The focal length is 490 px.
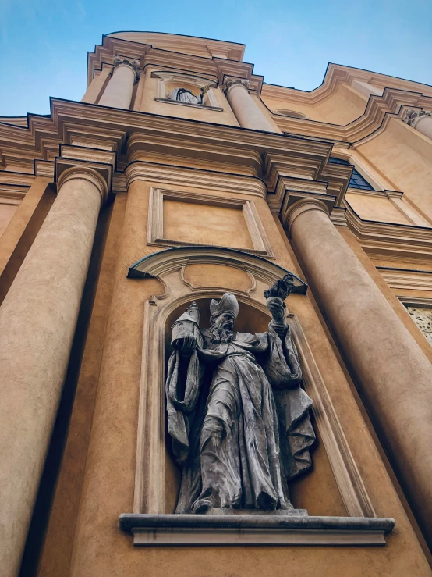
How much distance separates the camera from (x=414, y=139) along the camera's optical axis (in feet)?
47.1

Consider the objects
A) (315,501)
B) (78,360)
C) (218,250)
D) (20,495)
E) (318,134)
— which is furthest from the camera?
(318,134)

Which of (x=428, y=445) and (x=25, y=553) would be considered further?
(x=428, y=445)

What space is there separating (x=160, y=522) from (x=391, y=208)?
432 inches

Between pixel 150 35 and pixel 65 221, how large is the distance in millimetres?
14293

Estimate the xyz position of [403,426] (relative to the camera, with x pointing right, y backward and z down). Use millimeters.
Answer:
(1631, -4270, 1200)

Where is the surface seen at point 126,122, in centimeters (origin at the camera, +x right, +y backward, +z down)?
(-153, -843, -285)

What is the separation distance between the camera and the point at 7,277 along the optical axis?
5598mm

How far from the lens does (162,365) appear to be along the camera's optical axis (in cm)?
445

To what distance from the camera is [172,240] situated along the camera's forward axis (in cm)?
631

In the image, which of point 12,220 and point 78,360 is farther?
point 12,220

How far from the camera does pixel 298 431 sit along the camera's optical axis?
13.7ft

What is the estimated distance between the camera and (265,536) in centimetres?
320

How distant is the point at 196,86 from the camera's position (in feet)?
45.4

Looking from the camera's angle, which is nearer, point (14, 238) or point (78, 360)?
point (78, 360)

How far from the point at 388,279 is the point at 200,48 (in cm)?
1339

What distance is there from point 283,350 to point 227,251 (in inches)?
70.3

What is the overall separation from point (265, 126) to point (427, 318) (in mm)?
5246

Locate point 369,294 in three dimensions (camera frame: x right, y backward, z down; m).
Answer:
(1.74, -5.58, 0.07)

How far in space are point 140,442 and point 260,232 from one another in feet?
13.0

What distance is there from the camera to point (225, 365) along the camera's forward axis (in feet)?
14.4

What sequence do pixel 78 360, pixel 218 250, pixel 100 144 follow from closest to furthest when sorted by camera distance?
pixel 78 360, pixel 218 250, pixel 100 144

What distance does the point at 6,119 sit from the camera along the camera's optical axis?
1124 cm
